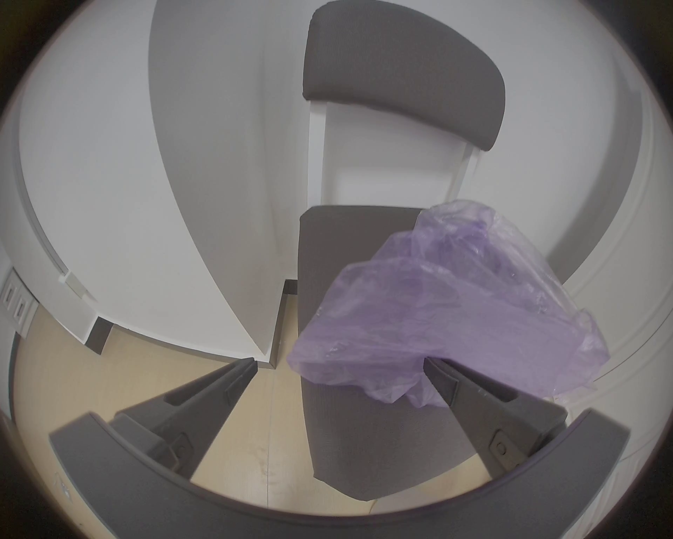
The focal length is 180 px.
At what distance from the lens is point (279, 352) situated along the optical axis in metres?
0.534

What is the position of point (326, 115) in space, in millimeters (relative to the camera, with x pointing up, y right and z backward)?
(236, -15, -223)

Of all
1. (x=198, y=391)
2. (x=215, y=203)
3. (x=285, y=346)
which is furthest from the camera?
(x=285, y=346)

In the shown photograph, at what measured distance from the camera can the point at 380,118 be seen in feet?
0.939

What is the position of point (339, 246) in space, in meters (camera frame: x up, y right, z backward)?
(0.032, 0.005, -0.233)

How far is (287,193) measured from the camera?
1.354ft

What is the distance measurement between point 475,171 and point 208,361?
949mm

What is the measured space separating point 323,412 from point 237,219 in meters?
0.271

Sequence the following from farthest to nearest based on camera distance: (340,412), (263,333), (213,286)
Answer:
(263,333) > (213,286) > (340,412)

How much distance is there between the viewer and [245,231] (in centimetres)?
28.6

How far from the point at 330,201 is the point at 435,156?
0.272 metres

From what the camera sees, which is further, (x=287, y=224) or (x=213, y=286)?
(x=287, y=224)

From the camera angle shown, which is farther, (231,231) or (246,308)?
(246,308)

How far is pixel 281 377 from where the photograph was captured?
19.00 inches

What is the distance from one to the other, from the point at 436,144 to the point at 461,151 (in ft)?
0.230

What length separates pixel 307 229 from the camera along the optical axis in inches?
10.16

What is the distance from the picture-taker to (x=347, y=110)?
277 mm

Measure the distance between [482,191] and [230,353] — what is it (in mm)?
822

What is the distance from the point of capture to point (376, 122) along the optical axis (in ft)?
0.961

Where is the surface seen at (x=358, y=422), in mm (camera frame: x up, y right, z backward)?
(-105, 16, -103)

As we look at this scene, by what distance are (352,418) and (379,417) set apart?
0.020 meters

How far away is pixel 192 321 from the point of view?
0.293 metres
